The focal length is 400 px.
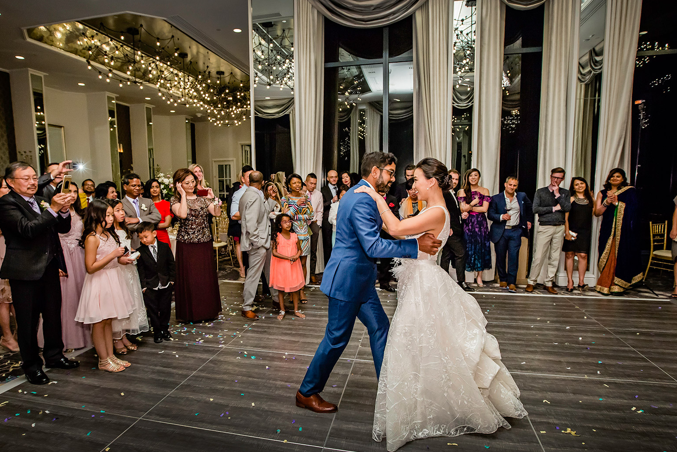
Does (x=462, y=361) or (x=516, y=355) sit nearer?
(x=462, y=361)

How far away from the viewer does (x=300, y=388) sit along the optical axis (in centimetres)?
262

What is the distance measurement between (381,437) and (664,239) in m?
6.55

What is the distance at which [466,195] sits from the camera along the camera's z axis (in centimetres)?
598

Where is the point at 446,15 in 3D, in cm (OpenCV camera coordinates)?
(161, -316, 618)

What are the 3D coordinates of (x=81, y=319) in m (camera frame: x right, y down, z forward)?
(-1.99, 0.72, 3.04)

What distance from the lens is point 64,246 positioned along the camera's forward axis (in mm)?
3746

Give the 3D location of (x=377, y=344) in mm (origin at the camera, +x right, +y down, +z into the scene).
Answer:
(243, 747, 2513)

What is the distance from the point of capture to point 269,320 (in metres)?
4.49

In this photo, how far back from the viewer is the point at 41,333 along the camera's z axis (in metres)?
3.65

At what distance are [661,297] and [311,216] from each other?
482 cm

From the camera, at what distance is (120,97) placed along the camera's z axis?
13323 millimetres

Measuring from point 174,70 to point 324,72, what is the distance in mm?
6815

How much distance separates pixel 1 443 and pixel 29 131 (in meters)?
10.7

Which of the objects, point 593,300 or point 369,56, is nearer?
point 593,300

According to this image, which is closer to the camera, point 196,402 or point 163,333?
point 196,402

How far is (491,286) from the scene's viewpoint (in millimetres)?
6005

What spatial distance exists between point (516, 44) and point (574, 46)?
775 mm

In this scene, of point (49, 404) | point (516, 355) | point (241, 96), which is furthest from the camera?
point (241, 96)

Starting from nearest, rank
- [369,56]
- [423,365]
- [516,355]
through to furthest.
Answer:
1. [423,365]
2. [516,355]
3. [369,56]

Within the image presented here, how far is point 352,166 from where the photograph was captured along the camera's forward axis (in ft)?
23.4

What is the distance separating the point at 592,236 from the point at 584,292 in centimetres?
84

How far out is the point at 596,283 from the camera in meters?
5.75
